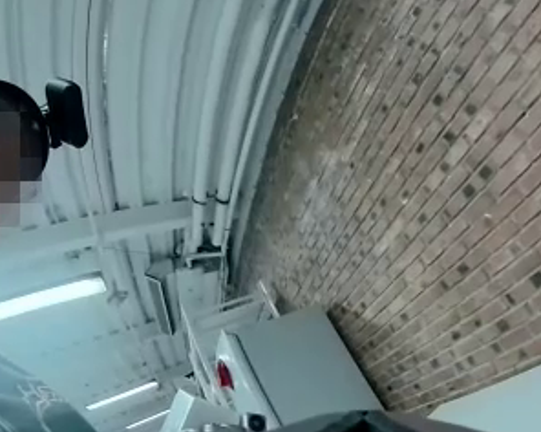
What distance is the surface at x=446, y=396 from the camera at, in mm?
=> 794 mm
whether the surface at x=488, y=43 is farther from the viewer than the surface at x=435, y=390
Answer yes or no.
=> no
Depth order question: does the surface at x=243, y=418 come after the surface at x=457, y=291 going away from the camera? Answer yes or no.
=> no
